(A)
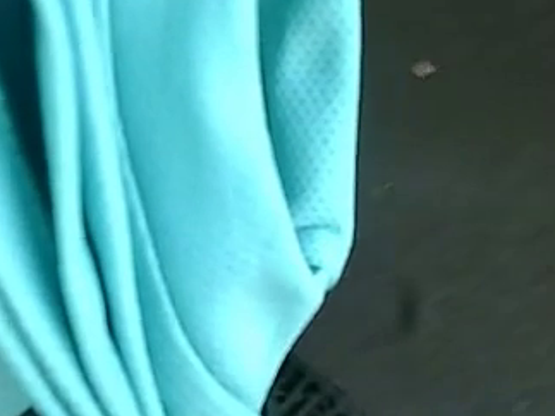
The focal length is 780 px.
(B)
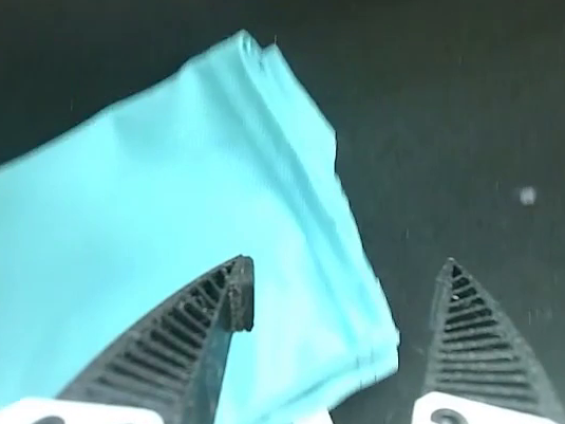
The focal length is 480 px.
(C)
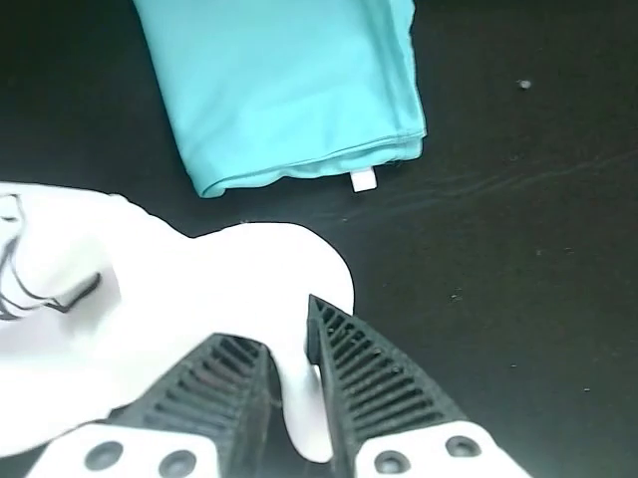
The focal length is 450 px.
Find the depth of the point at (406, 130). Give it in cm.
28.5 centimeters
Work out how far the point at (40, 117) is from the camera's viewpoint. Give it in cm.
29.2 centimeters
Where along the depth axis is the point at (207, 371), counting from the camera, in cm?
9.7 centimeters
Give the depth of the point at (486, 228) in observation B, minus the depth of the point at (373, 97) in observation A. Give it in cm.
4.2 centimeters
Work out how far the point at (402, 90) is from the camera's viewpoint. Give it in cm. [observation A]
18.8 centimeters
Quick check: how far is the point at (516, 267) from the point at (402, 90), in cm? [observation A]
5.0 centimeters
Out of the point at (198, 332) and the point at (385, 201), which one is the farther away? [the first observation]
the point at (385, 201)
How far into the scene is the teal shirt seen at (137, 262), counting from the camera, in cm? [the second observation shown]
21.1 centimeters
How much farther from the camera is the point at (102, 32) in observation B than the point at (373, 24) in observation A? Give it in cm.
5.1 centimeters
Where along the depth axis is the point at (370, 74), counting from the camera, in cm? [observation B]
24.0 centimeters
